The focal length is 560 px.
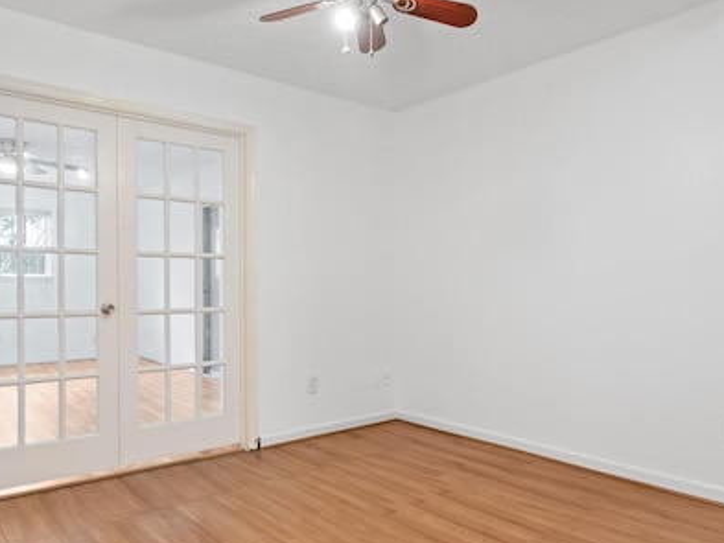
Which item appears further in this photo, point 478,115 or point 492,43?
point 478,115

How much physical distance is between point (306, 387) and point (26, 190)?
6.95 feet

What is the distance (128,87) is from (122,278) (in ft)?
3.66

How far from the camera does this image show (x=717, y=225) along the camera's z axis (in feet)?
9.08

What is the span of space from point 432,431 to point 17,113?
130 inches

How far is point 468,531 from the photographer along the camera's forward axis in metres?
2.48

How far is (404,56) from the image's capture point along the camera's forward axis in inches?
136

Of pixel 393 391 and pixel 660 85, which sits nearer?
pixel 660 85

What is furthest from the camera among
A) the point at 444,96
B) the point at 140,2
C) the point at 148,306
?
the point at 444,96

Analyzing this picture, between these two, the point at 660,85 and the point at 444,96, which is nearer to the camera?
the point at 660,85

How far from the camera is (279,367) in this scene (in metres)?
3.92

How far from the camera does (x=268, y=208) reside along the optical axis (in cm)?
388

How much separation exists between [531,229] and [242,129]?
6.61ft

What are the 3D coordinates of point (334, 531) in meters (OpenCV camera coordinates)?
(-0.12, 1.15, 2.50)

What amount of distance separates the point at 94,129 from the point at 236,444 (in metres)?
2.13

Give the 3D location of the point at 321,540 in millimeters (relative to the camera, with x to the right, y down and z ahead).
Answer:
(-169, 1147, 2417)

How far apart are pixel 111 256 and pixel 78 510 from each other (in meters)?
1.34

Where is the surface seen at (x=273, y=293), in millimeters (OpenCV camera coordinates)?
(-601, 152, 3903)

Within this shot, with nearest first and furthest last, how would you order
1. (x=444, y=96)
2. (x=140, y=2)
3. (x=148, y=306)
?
(x=140, y=2) < (x=148, y=306) < (x=444, y=96)

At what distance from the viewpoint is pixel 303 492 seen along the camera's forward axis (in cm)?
297

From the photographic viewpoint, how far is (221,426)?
12.1ft

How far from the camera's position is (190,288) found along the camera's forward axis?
11.8 feet

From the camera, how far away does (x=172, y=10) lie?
2916 mm
